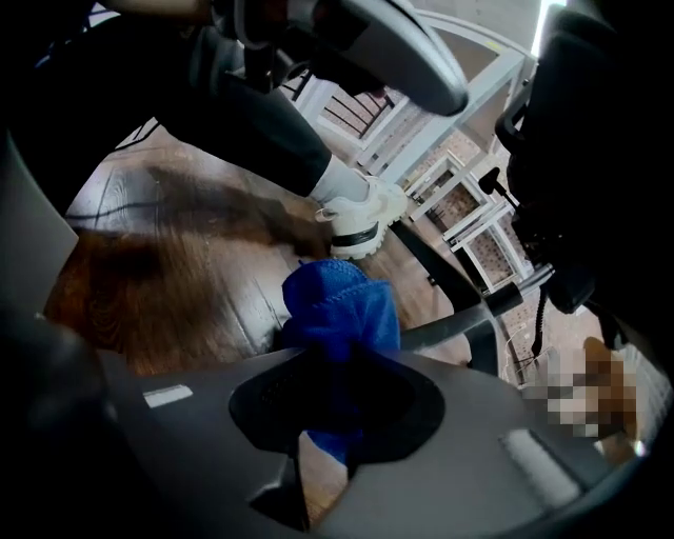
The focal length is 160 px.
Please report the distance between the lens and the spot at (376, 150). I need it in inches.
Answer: Around 41.9 inches
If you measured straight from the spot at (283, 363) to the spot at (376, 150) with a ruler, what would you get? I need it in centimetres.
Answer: Around 141.0 centimetres
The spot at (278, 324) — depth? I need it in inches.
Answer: Around 7.1 inches
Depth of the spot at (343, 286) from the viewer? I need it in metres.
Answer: Around 0.109 metres
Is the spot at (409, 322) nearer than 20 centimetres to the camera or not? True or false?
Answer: False
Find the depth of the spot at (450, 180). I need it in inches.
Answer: Around 32.9 inches
